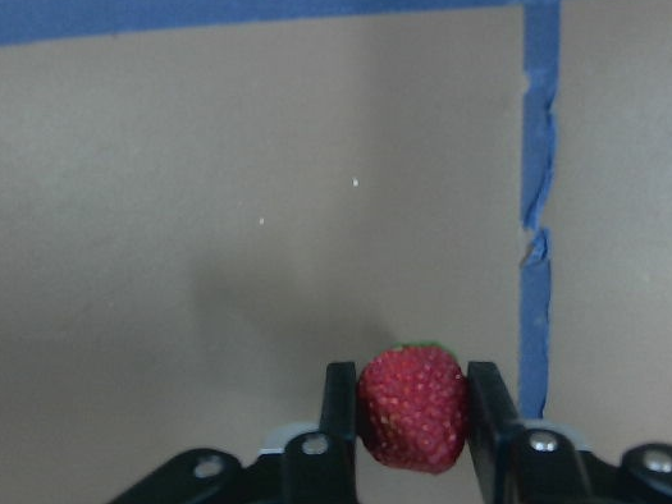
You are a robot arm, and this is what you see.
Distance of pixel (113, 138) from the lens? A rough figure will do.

About 0.14 m

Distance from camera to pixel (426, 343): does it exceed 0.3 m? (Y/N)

N

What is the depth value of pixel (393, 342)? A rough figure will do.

About 0.17 m

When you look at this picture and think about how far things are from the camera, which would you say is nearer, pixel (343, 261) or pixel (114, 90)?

Pixel (114, 90)

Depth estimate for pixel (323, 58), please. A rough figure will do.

About 0.14 m

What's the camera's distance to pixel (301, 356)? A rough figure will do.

About 0.16 m

